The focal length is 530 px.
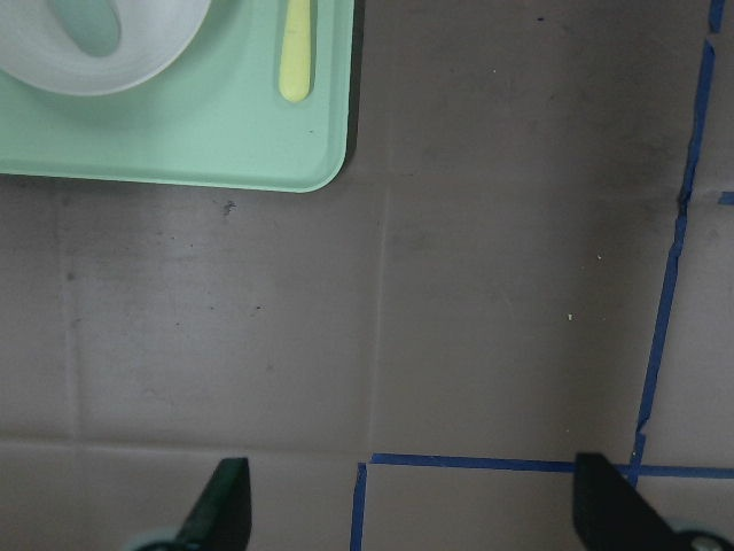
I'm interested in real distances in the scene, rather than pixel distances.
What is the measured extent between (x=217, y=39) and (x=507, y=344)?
325 millimetres

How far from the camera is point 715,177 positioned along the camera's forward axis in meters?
0.411

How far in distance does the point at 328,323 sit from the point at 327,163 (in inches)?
5.02

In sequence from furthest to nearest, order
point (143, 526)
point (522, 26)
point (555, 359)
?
1. point (143, 526)
2. point (555, 359)
3. point (522, 26)

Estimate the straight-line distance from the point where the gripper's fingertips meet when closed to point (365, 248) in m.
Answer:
0.272

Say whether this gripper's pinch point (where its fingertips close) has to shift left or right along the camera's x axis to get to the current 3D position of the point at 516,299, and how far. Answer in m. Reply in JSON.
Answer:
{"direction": "right", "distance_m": 0.105}

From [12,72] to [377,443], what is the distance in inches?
15.78

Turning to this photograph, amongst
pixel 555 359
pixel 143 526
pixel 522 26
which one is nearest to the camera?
pixel 522 26

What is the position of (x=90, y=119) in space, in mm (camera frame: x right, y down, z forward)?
(-212, -113, 395)

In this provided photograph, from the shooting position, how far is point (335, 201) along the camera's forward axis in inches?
16.21

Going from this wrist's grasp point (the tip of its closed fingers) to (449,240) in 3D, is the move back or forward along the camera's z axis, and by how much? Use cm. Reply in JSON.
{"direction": "forward", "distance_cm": 26.0}

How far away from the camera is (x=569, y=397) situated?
450 mm

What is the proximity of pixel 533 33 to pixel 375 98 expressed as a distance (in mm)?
124

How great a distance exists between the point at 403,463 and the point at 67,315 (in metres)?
0.305

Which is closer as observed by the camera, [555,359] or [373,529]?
[555,359]

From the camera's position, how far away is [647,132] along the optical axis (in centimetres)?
40.3

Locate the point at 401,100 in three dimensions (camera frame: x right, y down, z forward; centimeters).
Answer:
(2.1, -12.8, 39.7)

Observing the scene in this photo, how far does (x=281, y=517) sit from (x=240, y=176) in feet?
0.980

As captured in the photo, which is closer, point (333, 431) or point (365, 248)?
point (365, 248)

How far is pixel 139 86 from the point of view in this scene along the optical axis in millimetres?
392

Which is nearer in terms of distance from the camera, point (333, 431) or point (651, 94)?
point (651, 94)

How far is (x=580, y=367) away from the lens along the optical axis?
1.457ft

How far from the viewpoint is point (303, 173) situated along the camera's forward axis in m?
0.406

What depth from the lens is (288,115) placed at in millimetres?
397

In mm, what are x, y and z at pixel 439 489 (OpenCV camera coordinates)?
(58, 192, 467)

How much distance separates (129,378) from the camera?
1.446 feet

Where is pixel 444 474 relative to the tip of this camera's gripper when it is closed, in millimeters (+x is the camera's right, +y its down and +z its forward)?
(51, 117, 304)
